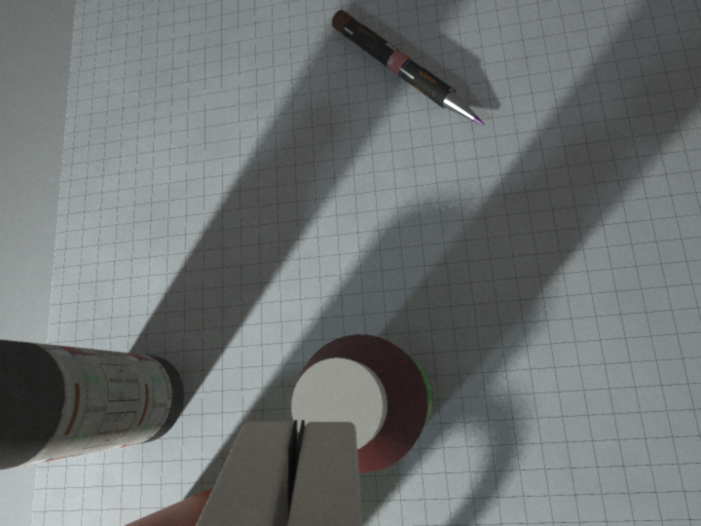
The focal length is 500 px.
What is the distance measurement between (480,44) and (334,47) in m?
0.103

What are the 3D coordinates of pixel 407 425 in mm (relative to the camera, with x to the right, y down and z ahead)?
(21, 61, 189)

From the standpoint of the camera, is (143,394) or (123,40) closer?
(143,394)

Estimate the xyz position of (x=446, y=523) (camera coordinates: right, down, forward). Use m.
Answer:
(0.053, 0.145, 0.281)

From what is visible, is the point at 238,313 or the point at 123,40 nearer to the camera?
the point at 238,313

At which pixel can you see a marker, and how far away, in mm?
(402, 64), 338 mm

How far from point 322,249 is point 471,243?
96 mm

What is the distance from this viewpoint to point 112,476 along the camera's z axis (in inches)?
12.68

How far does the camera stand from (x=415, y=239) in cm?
32.2

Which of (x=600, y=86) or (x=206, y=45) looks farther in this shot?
(x=206, y=45)

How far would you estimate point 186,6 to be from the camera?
1.316 feet

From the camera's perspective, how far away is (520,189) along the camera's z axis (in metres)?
0.318

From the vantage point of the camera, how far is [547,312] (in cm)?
29.7

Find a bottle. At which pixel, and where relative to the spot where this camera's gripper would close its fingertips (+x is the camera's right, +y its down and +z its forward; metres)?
(366, 395), offset (0.018, -0.009, 0.032)

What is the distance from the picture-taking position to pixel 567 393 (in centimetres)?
28.5

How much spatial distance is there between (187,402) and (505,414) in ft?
0.646

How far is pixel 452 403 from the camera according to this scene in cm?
29.5

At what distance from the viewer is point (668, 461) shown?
269 millimetres

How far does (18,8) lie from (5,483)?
3.928 feet
